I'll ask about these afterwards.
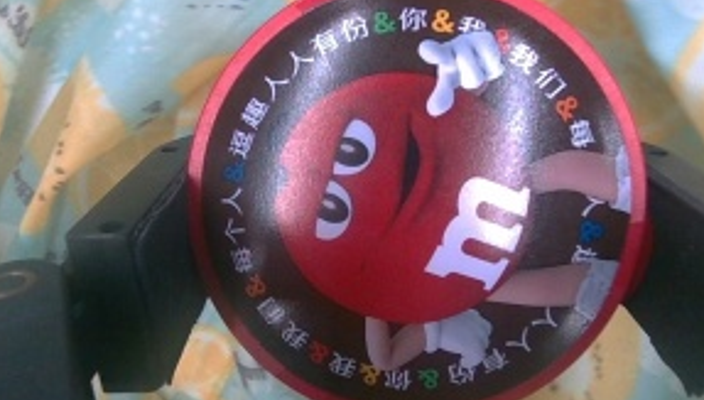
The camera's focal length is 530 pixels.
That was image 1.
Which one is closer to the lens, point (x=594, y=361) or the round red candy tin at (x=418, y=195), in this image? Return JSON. {"result": "round red candy tin at (x=418, y=195)"}
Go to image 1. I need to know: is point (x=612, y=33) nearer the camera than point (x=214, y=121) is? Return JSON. {"result": false}
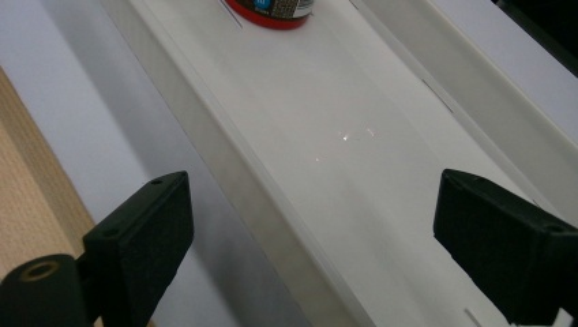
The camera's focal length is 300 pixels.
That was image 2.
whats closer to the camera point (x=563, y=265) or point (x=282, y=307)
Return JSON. {"result": "point (x=563, y=265)"}
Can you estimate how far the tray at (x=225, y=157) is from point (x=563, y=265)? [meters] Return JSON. {"result_m": 0.100}
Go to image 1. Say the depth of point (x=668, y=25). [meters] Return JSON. {"result_m": 0.095}
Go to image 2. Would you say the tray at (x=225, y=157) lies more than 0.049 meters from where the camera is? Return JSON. {"result": true}
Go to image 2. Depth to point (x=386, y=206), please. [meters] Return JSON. {"result_m": 0.166}
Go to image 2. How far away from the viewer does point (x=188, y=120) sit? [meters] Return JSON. {"result_m": 0.128}
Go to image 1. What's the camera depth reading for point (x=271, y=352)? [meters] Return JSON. {"result_m": 0.088}
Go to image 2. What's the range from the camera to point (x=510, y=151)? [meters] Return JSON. {"result_m": 0.217}
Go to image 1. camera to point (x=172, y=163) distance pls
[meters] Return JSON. {"result_m": 0.093}
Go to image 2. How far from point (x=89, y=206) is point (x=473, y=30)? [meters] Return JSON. {"result_m": 0.368}
